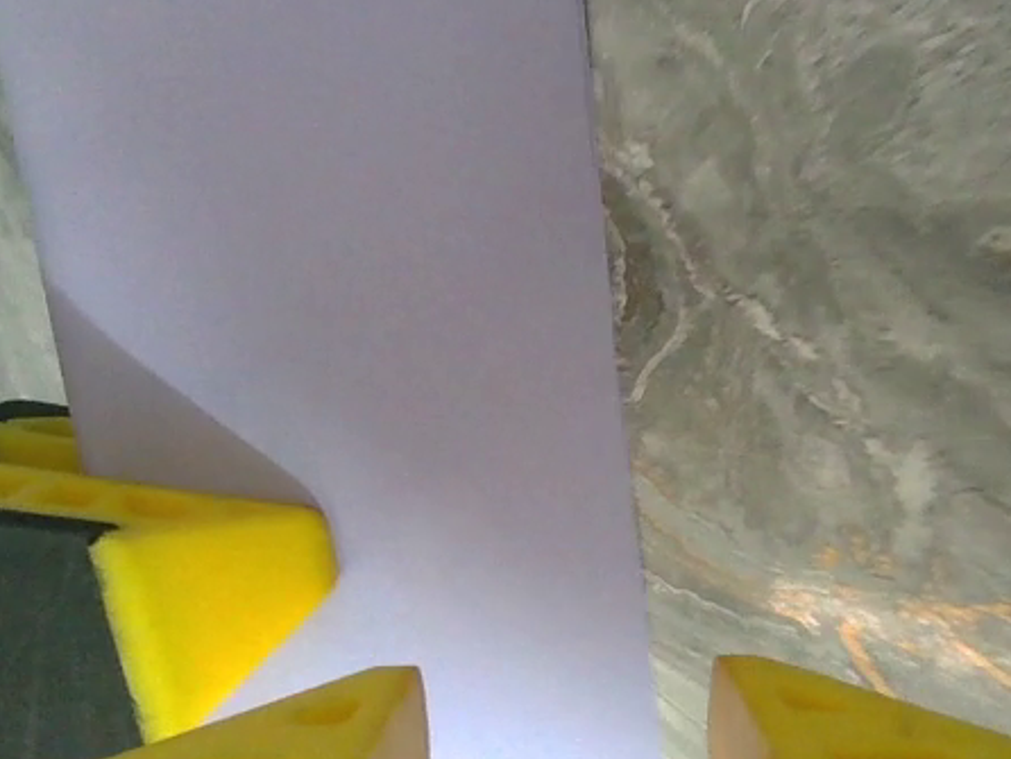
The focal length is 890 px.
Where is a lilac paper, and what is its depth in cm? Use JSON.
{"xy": [313, 173], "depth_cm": 13.5}
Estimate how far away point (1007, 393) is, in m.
0.109
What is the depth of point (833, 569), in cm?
13.2
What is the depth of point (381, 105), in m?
0.133
